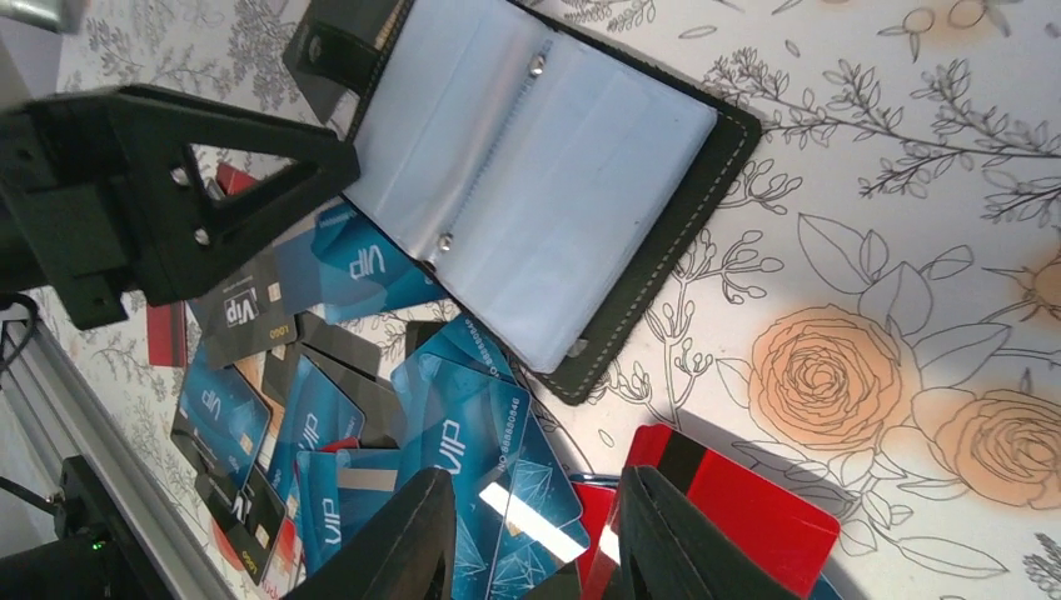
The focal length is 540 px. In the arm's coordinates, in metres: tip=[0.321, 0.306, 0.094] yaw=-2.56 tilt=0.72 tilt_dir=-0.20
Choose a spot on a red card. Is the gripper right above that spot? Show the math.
Red card: pixel (738, 513)
Spot straight below the gripper: (687, 423)
Gap right in the image ≈ 0.016 m
Gap up in the image ≈ -0.021 m
Image right, in the arm's axes = (cos(yaw), sin(yaw)) = (cos(-2.56), sin(-2.56)) = (-0.836, -0.549)
Image up, in the arm's axes = (-sin(yaw), cos(yaw)) = (0.549, -0.836)
Move = gap right × image right + gap up × image up = 0.016 × (-0.836, -0.549) + (-0.021) × (0.549, -0.836) = (-0.025, 0.009) m
New position = tip + move = (0.321, 0.306) + (-0.025, 0.009) = (0.296, 0.315) m
Length of the move = √((-0.025)² + 0.009²) = 0.027 m
Lined up (within 0.02 m)? 0.027 ≥ 0.02, so no
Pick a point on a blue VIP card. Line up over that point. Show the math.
Blue VIP card: pixel (481, 438)
Spot straight below the gripper: (687, 423)
Gap right in the image ≈ -0.075 m
Gap up in the image ≈ -0.010 m
Image right, in the arm's axes = (cos(yaw), sin(yaw)) = (cos(-2.56), sin(-2.56)) = (-0.836, -0.549)
Image up, in the arm's axes = (-sin(yaw), cos(yaw)) = (0.549, -0.836)
Move = gap right × image right + gap up × image up = -0.075 × (-0.836, -0.549) + (-0.010) × (0.549, -0.836) = (0.057, 0.050) m
New position = tip + move = (0.321, 0.306) + (0.057, 0.050) = (0.378, 0.356) m
Length of the move = √(0.057² + 0.050²) = 0.076 m
Already lined up (within 0.02 m)? 0.076 ≥ 0.02, so no
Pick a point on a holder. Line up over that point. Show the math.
Holder: pixel (538, 163)
Spot straight below the gripper: (687, 423)
Gap right in the image ≈ -0.044 m
Gap up in the image ≈ 0.085 m
Image right, in the arm's axes = (cos(yaw), sin(yaw)) = (cos(-2.56), sin(-2.56)) = (-0.836, -0.549)
Image up, in the arm's axes = (-sin(yaw), cos(yaw)) = (0.549, -0.836)
Move = gap right × image right + gap up × image up = -0.044 × (-0.836, -0.549) + 0.085 × (0.549, -0.836) = (0.083, -0.047) m
New position = tip + move = (0.321, 0.306) + (0.083, -0.047) = (0.404, 0.259) m
Length of the move = √(0.083² + (-0.047)²) = 0.095 m
Already lined up (within 0.02 m)? 0.095 ≥ 0.02, so no
